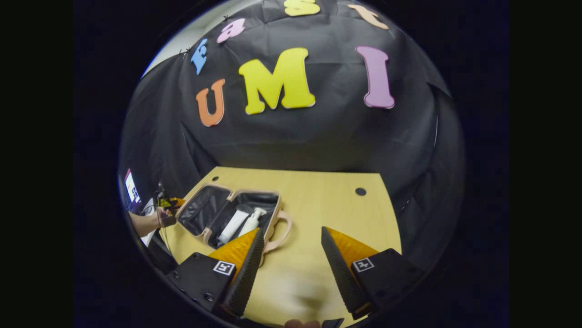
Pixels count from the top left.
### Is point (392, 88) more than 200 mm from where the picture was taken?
Yes

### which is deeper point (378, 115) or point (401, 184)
Point (401, 184)

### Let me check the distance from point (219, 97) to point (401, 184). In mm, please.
1205 mm

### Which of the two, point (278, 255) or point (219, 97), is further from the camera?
Point (219, 97)

